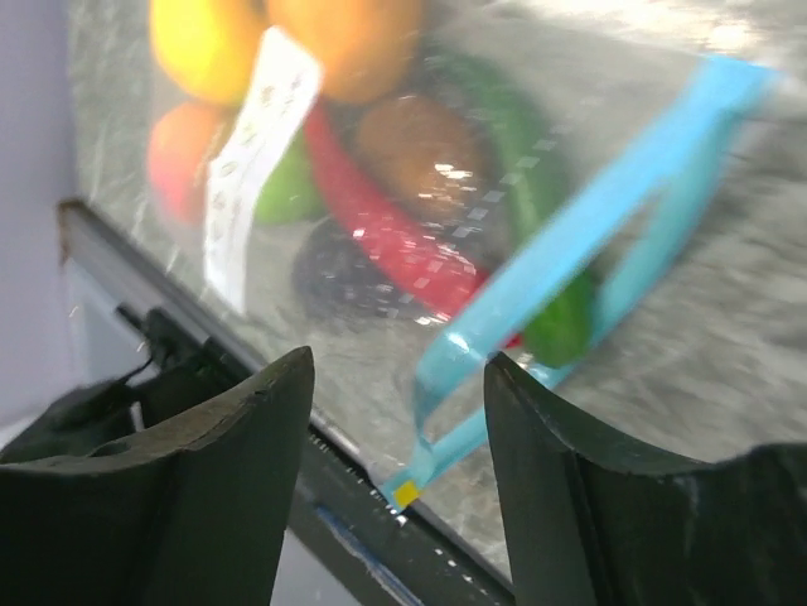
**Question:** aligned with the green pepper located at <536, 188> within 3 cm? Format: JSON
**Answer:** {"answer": false}

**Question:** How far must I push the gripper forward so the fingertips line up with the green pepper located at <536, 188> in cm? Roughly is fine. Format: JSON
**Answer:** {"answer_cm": 10}

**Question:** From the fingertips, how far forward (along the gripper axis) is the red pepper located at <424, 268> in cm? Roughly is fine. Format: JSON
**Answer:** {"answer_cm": 8}

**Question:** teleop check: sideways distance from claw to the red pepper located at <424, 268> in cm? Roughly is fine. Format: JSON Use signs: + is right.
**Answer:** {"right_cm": 1}

